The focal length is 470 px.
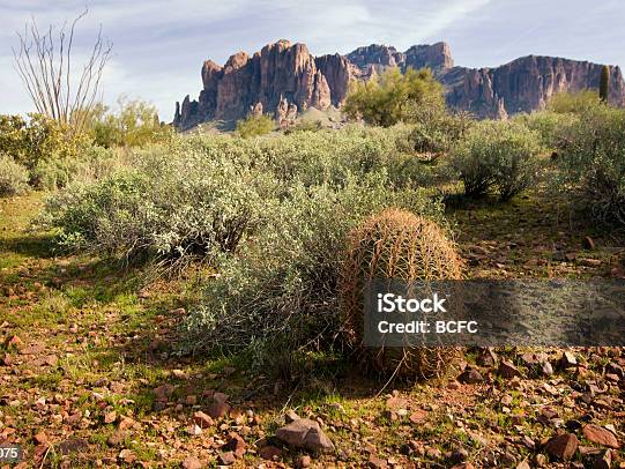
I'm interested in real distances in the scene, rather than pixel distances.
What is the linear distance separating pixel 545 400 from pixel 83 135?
20491 millimetres

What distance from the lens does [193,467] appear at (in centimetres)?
318

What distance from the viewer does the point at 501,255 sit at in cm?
686

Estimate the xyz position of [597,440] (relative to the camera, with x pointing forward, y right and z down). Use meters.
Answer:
(3.29, 1.96, 1.42)

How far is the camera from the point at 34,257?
8180 millimetres

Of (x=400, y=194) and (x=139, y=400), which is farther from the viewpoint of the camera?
(x=400, y=194)

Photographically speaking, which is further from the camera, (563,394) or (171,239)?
(171,239)

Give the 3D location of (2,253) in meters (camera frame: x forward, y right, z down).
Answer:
(8.24, -5.52, 0.34)

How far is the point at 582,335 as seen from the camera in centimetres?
469

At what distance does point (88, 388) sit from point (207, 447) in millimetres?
1531

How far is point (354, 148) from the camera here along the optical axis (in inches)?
456

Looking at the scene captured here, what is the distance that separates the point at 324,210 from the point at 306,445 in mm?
2726

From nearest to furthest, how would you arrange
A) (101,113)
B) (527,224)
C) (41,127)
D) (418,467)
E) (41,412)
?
(418,467), (41,412), (527,224), (41,127), (101,113)

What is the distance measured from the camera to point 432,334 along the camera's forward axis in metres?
3.95

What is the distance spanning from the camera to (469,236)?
25.8 feet

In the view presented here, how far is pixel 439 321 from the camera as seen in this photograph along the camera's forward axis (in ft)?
13.1

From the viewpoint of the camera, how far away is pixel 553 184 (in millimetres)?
8244

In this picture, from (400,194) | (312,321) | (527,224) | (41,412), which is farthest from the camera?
(527,224)

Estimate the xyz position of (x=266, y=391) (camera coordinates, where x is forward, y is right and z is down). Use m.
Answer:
(4.19, -0.41, 1.40)

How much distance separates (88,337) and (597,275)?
615 centimetres

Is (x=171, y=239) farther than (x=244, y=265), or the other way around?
(x=171, y=239)

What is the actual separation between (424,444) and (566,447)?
3.02ft

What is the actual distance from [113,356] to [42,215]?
497cm
